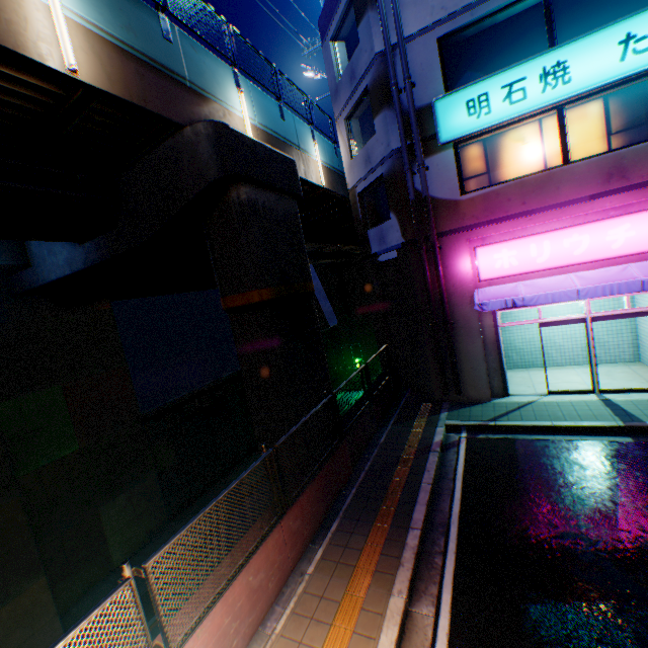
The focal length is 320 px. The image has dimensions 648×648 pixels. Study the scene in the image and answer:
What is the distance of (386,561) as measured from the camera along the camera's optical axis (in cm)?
555

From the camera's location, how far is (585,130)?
907 cm

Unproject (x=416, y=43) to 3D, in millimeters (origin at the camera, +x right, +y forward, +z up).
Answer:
(2830, 9898, 8584)

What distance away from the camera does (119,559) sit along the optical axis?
15398 millimetres

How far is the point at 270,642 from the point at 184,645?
4.68 feet

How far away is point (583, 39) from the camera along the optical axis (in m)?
8.23

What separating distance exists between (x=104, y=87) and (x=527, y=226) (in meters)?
10.9

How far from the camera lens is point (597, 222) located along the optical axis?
889 cm

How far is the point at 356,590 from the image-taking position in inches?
202

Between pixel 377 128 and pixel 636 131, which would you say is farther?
pixel 377 128

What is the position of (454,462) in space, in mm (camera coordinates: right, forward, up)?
(3319, 8266, -3526)

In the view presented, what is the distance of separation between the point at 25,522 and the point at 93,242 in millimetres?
9790

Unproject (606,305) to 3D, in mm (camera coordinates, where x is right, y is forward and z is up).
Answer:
(10236, 11719, 677)

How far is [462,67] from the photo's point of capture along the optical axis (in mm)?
10062

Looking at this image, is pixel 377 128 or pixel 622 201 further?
pixel 377 128

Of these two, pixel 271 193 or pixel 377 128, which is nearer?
pixel 271 193

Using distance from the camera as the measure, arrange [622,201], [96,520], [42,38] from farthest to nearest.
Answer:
[96,520] → [622,201] → [42,38]

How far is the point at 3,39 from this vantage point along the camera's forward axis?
195 inches

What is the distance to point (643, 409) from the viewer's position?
8.54 metres

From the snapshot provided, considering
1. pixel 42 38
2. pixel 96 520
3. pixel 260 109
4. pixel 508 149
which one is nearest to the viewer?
pixel 42 38

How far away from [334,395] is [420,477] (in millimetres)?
2759

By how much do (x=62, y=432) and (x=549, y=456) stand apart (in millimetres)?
17963

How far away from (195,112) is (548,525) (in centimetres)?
1193
